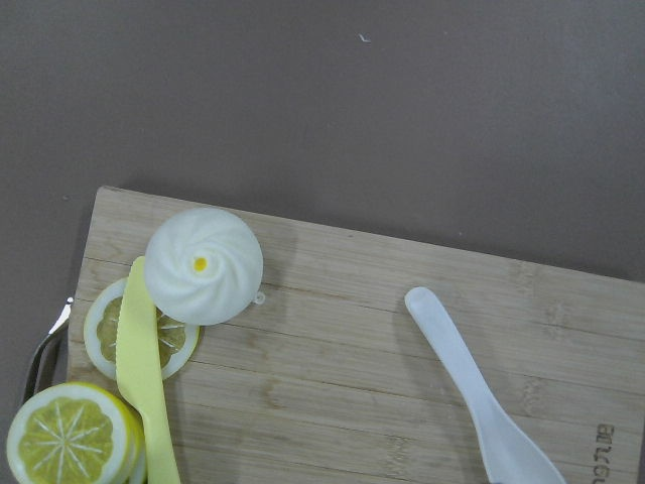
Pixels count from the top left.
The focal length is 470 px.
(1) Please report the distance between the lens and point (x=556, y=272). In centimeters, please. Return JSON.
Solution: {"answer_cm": 27.4}
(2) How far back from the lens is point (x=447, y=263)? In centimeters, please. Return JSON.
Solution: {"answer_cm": 27.0}
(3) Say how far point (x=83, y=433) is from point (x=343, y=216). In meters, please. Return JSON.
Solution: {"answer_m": 0.179}
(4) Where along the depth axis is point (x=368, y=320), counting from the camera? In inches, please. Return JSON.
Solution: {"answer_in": 10.4}
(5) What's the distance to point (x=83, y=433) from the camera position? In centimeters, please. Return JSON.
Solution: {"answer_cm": 23.2}
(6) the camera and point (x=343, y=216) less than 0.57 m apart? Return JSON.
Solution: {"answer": true}
